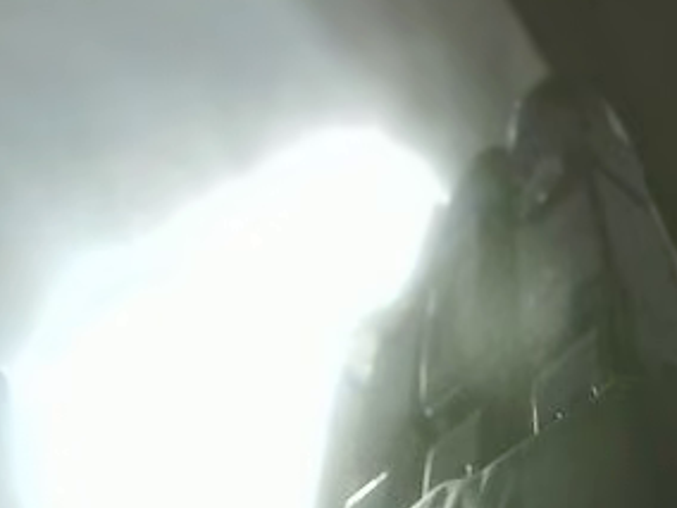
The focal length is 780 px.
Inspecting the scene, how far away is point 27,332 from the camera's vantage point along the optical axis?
45.5cm

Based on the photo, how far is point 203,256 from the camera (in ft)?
1.338

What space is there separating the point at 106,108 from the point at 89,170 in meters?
0.034

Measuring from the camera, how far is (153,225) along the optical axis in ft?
1.331

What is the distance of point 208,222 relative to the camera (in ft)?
1.308

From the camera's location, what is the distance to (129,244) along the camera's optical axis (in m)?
0.413

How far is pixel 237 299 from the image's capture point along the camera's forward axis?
0.417m

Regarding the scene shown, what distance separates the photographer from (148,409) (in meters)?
0.463

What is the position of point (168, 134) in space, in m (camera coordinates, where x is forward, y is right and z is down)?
(0.382, -0.079, -0.054)

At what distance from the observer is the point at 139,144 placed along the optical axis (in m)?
0.389

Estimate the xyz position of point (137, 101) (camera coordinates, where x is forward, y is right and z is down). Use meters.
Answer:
(0.379, -0.092, -0.068)

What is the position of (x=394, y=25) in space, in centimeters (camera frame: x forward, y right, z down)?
(36.5, 2.4, -9.7)

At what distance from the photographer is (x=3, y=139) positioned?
40.7cm
